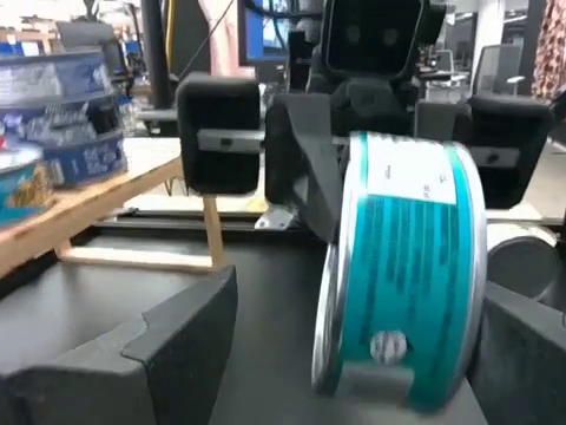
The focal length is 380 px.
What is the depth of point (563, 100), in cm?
43.0
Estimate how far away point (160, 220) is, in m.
0.631
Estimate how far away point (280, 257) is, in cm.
51.8
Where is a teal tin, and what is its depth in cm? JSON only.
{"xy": [402, 278], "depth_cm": 8.1}
